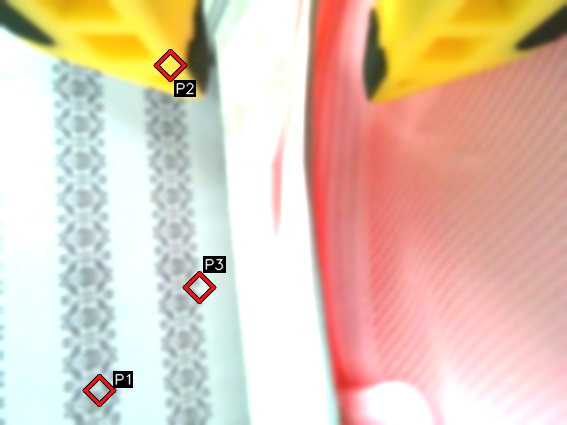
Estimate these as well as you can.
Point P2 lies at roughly 72 millimetres from the camera.
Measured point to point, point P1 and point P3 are 200 millimetres apart.
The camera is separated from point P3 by 588 millimetres.
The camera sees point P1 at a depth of 500 millimetres.
